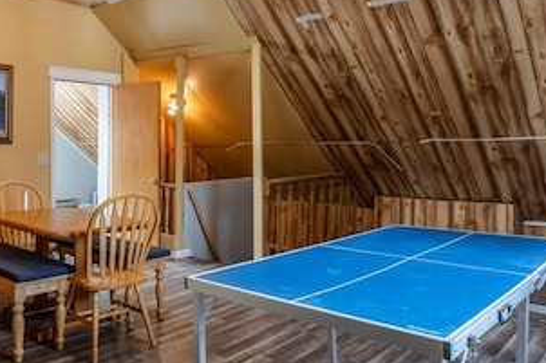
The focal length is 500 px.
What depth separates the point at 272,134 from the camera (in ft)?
20.9

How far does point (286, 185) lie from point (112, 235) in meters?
3.31

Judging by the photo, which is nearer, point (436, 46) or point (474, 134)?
point (436, 46)

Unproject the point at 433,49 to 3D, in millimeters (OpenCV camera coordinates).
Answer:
(1221, -1053, 4160)

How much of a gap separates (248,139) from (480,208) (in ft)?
9.05

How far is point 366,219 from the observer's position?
6.33m

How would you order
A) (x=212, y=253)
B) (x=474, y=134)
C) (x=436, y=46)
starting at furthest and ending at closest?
(x=212, y=253) → (x=474, y=134) → (x=436, y=46)

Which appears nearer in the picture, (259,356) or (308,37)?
(259,356)

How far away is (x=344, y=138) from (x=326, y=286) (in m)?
4.02

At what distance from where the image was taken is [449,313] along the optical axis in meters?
1.60

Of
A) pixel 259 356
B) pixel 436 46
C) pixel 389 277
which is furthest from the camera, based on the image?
pixel 436 46

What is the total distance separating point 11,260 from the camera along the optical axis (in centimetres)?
307

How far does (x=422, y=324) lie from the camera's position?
4.91 ft

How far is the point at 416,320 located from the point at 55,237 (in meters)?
2.32

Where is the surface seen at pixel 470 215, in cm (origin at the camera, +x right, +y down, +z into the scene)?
(200, 34, 564)

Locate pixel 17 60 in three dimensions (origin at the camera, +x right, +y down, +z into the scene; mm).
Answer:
(-2609, -1234, 4719)

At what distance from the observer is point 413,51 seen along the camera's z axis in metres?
4.26

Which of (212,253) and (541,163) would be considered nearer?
(541,163)

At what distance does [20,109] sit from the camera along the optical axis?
4790 mm

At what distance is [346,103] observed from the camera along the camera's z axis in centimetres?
520

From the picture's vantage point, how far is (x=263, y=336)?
3.48 m

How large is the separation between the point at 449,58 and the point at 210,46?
91.3 inches

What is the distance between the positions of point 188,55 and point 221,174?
250 centimetres
